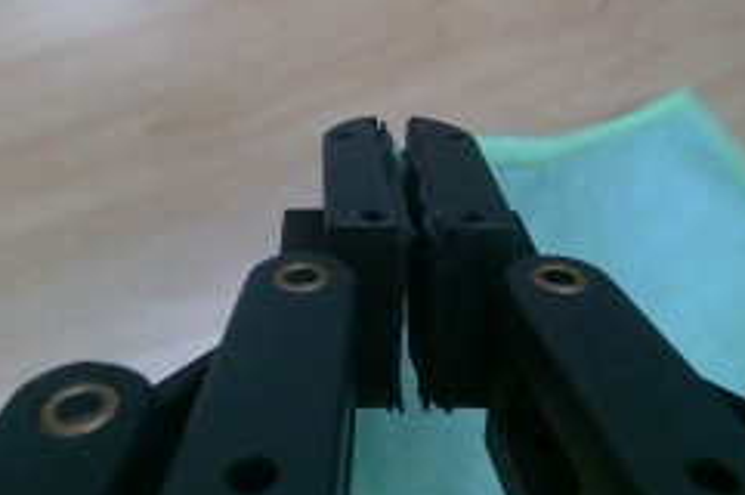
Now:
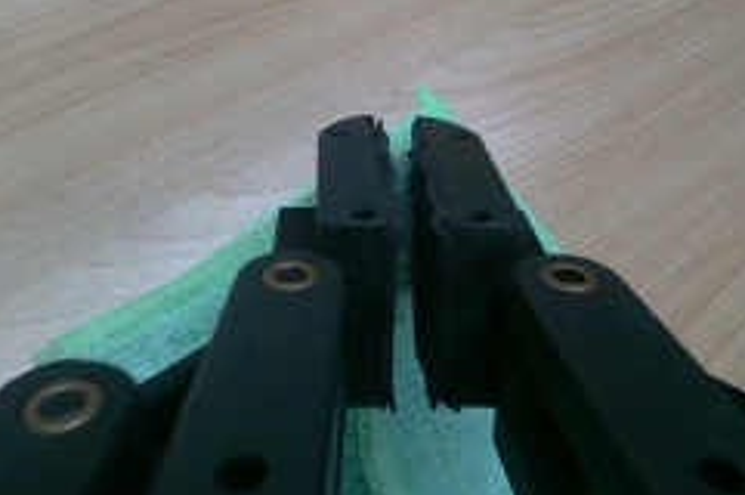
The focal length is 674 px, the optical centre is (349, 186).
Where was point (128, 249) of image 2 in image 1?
hidden
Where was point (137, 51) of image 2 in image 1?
[348, 83]
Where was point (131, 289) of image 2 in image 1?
hidden
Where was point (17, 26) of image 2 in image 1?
[268, 63]
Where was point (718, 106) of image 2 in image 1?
out of view
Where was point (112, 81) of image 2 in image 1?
[334, 103]
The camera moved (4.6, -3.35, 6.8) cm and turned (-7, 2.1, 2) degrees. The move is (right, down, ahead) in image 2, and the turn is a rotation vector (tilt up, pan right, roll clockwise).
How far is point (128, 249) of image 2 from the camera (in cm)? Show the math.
Match in image 1: hidden, so can't triangulate
Depth by eye: about 15.9 cm
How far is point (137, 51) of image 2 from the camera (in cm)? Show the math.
Match in image 1: (348, 83)
Lens distortion: small
Corrected for the turn = (348, 83) rotated by (7, -2.1, -2) degrees = (318, -3)
Disparity in x = 318 - 137 = 181 px
Pixels from centre = 318 - 349 = -31 px
Depth = (focal length * move right - pixels from centre * move ahead) / disparity = (674 * 4.6 - (-31) * 6.8) / 181 = (3100.4 - (-210.8)) / 181 = 3311.2 / 181 = 18.3 cm
